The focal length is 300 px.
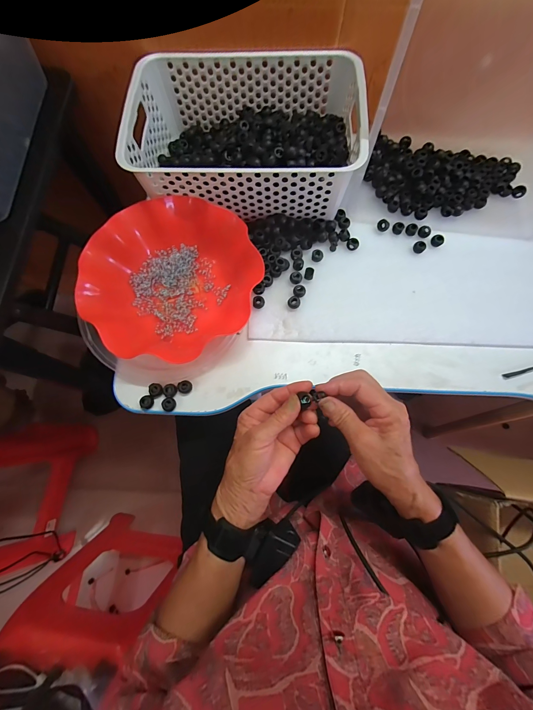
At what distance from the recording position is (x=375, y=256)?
0.451 metres

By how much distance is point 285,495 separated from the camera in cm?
54.9

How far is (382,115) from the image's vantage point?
337 millimetres

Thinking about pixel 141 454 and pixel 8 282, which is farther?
pixel 141 454

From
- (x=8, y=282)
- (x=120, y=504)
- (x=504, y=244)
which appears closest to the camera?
(x=8, y=282)

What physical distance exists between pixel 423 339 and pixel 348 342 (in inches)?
4.21

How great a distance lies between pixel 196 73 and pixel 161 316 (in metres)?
0.358

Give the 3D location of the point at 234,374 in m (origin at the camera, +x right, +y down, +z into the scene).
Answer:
(-0.044, 0.027, 0.403)

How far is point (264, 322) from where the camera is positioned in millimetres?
422

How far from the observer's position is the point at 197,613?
29.3cm

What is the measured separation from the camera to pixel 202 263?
0.442 metres

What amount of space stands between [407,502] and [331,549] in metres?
0.117

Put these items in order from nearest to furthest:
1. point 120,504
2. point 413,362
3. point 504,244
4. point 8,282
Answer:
1. point 8,282
2. point 413,362
3. point 504,244
4. point 120,504

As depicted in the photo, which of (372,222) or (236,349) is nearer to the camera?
(236,349)

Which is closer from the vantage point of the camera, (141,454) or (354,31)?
(354,31)

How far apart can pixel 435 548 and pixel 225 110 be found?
2.130ft

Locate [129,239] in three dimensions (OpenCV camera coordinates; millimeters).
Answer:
(-189, -160, 409)

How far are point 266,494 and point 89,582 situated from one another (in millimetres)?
957

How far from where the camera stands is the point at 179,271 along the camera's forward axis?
429 mm

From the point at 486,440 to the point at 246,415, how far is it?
3.657ft

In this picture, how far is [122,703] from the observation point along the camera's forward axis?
0.256 metres

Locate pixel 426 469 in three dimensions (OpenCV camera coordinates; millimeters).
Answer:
(554, 397, 1025)

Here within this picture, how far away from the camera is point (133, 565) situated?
917 mm
